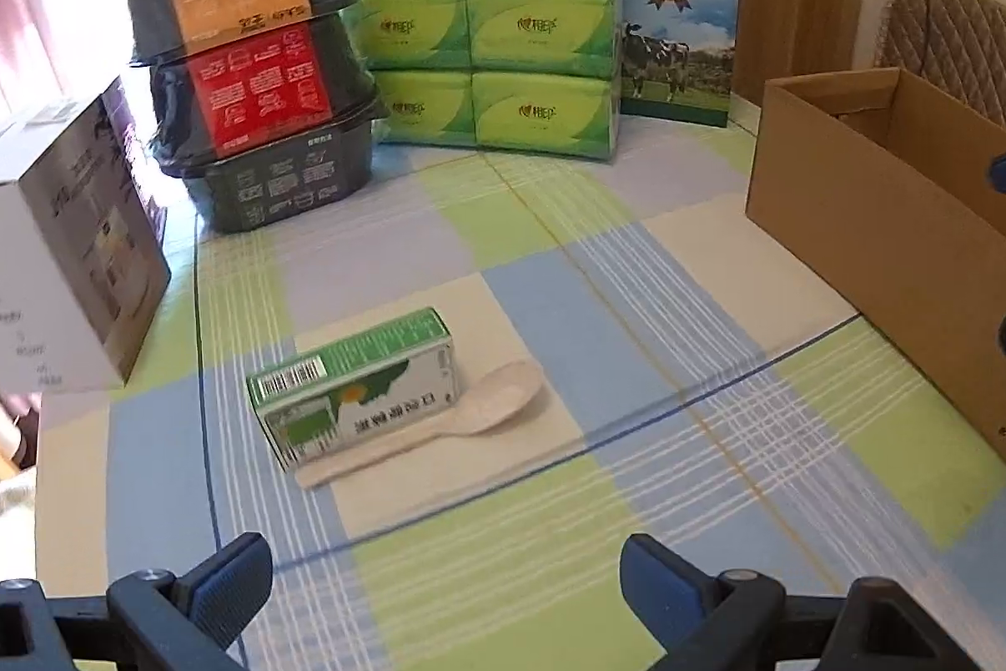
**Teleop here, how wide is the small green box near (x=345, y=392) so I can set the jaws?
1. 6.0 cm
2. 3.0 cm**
1

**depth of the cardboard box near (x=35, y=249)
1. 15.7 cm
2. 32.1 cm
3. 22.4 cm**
2

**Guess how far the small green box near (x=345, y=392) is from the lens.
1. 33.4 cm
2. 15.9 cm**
1

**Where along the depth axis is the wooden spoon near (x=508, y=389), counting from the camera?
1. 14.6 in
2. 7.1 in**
1

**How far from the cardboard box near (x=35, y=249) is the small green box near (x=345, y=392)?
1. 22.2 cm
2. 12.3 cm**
1

